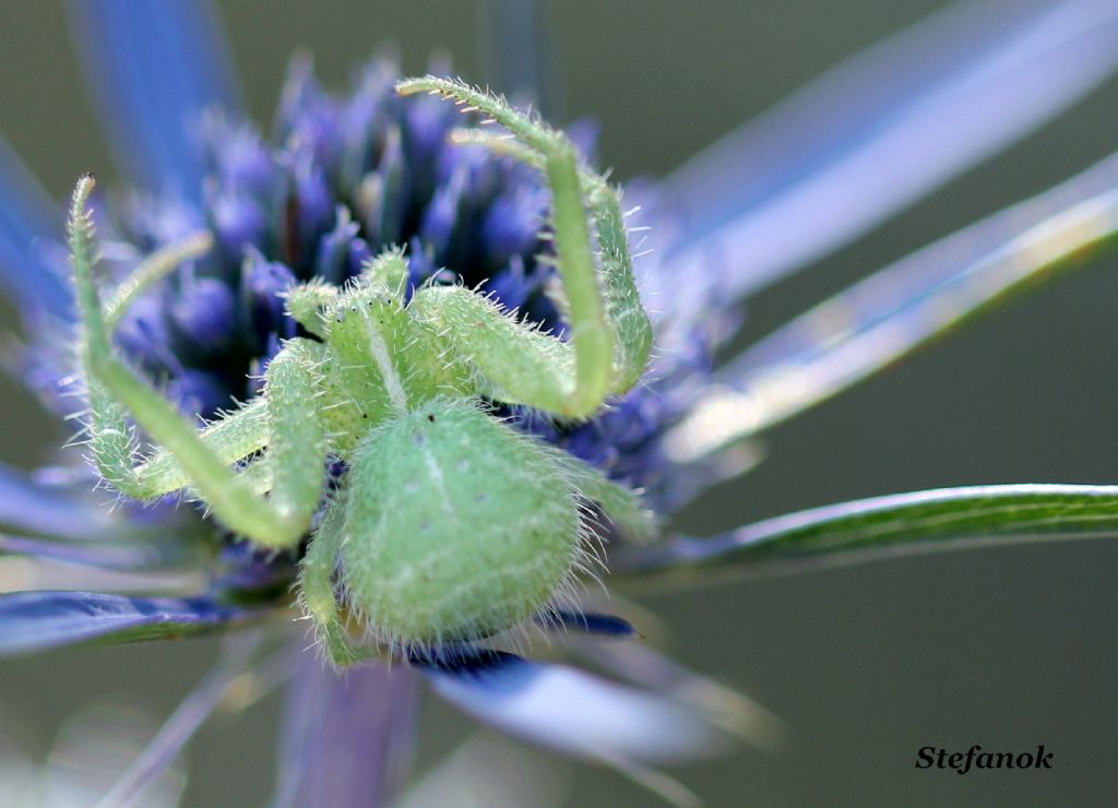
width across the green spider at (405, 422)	13mm
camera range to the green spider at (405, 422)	49mm
